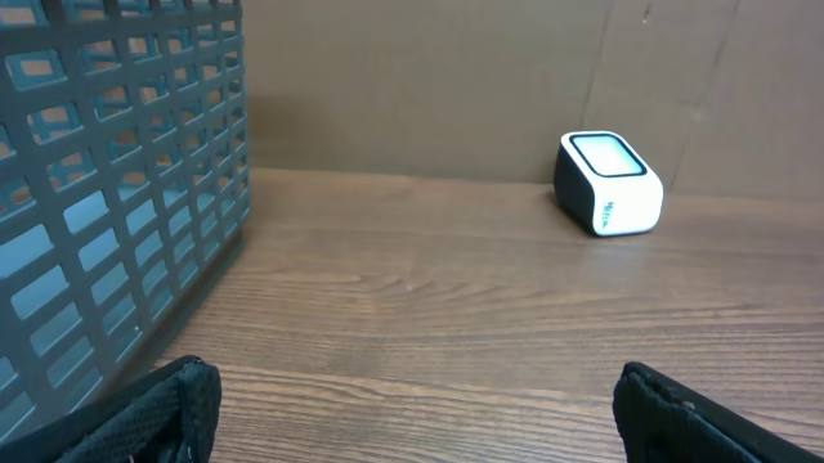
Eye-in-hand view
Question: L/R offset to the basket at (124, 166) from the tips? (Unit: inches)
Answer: Left 6.3 inches

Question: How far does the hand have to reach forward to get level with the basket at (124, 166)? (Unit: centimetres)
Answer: Around 15.3 centimetres

